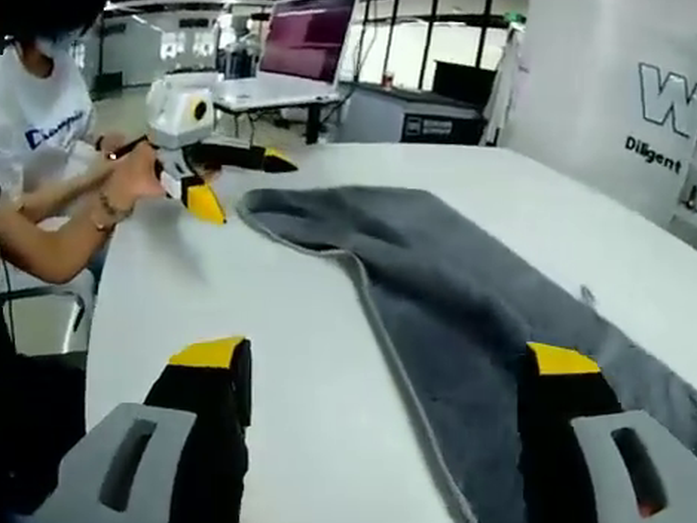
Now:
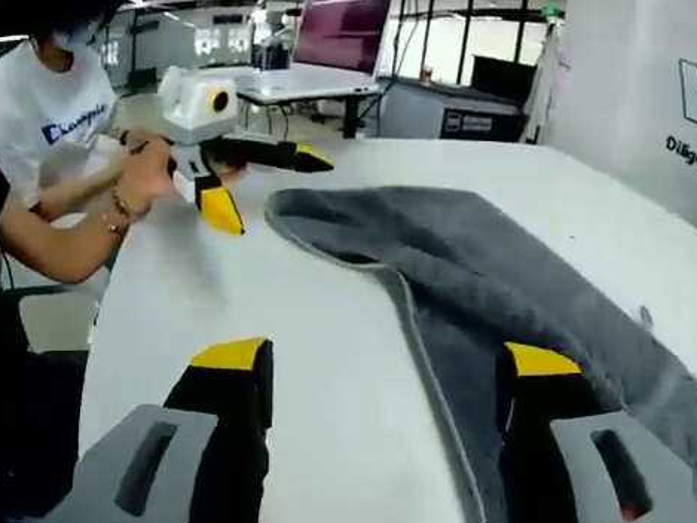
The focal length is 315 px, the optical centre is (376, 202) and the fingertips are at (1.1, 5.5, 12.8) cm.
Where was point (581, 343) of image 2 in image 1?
[526, 320]
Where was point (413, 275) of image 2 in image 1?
[370, 259]
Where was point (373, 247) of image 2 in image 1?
[336, 237]
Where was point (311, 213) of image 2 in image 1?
[279, 209]
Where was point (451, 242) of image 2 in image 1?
[404, 234]
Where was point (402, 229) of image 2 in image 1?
[359, 222]
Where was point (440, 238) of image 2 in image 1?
[395, 230]
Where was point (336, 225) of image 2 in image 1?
[304, 219]
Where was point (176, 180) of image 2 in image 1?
[163, 180]
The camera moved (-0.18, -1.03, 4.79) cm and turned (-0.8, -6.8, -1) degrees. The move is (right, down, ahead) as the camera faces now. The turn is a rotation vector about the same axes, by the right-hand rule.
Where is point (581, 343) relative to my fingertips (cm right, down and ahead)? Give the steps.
Same point in image 1: (526, 320)
Lens distortion: too large to triangulate
Depth ≈ 21.9 cm
Right of the camera ≈ 18.6 cm
Down from the camera ≈ 12.8 cm
From the fingertips = (right, down, depth) − fingertips = (18.6, 12.8, 21.9) − (1.1, 5.5, 12.8) = (17.5, 7.3, 9.1) cm
Would closing now pinch that exact spot? no
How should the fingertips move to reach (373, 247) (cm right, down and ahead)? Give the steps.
Same point in image 1: (336, 237)
Lens distortion: small
Corrected for the turn = (336, 237) rotated by (0.8, 6.8, 1) degrees = (373, 232)
Parallax in y = 232 − 247 = -15 px
Pixels from centre = 232 − 202 = 30 px
Depth = (focal length × move down − pixels from centre × move ahead) / parallax = (315 × (-1.03) − 30 × 4.79) / (-15) = (-324.45 − 143.7) / (-15) = -468.15 / (-15) = 31.2 cm
Right of the camera = (x − centre x) × depth / focal length = (373 − 376) × 31.2 / 315 = -0.3 cm
Down from the camera = (y − centre y) × depth / focal length = (247 − 202) × 31.2 / 315 = 4.5 cm
From the fingertips = (right, down, depth) − fingertips = (-0.3, 4.5, 31.2) − (1.1, 5.5, 12.8) = (-1.4, -1.0, 18.4) cm
Would closing now pinch that exact spot? no
